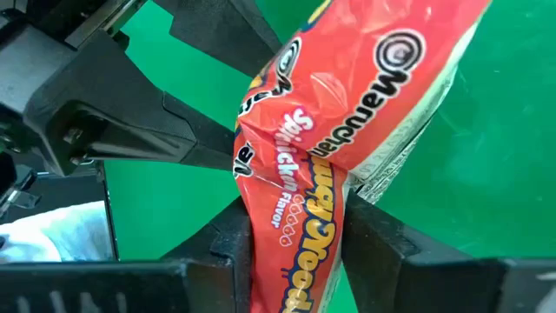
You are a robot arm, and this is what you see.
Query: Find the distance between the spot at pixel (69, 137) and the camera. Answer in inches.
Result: 3.4 inches.
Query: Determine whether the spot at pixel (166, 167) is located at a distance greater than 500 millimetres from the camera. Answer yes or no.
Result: No.
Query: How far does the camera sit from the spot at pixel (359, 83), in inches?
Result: 2.6 inches.
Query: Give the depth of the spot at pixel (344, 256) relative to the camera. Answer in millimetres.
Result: 92 millimetres.
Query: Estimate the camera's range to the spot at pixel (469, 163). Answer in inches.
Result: 4.4 inches.
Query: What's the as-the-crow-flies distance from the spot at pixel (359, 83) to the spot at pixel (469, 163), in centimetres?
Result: 7.5 centimetres.
